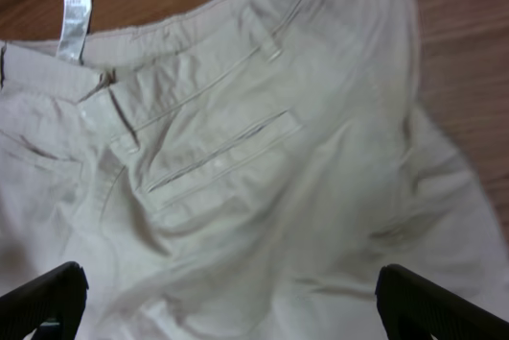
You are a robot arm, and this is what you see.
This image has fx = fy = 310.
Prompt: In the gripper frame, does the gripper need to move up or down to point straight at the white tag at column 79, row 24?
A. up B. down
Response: A. up

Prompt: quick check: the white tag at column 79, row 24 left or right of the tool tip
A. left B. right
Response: A. left

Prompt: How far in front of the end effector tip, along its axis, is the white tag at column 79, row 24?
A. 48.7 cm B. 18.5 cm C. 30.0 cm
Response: C. 30.0 cm

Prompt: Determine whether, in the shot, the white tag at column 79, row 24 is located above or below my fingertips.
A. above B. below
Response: A. above

